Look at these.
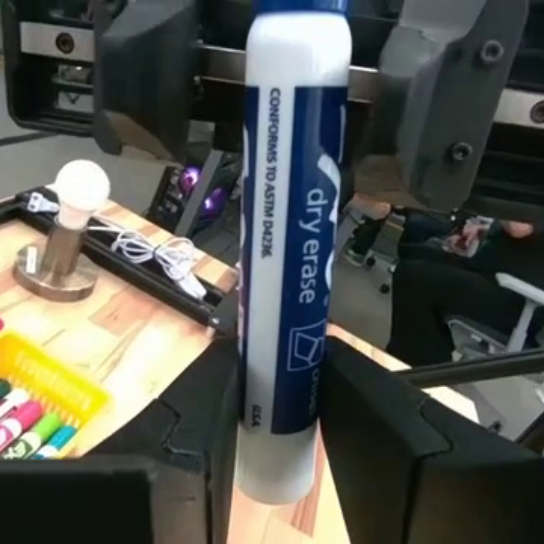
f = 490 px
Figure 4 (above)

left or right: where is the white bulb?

left

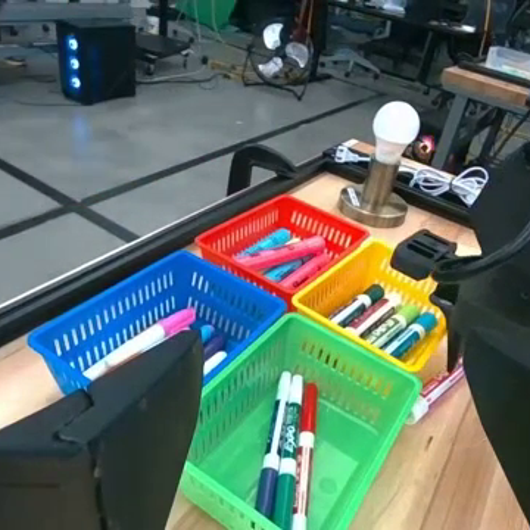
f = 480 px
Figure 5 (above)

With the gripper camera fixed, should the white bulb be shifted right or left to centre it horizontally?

left

